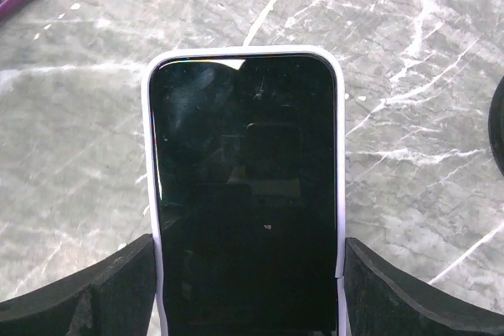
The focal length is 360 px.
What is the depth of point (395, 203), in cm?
22.5
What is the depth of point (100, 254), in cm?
21.6
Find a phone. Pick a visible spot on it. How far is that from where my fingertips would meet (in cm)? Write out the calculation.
Where the fingertips would meet: pixel (251, 245), depth ≈ 14.9 cm
Phone: pixel (244, 104), depth ≈ 13.3 cm
Ahead = object depth − fingertip depth = 13.3 − 14.9 = -1.6 cm
Right of the fingertips ≈ -0.2 cm
Down from the fingertips ≈ -5.3 cm
Straight-line distance = √(ahead² + right² + down²) = √((-1.6)² + (-0.2)² + (-5.3)²) = 5.5 cm
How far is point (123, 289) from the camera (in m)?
0.107
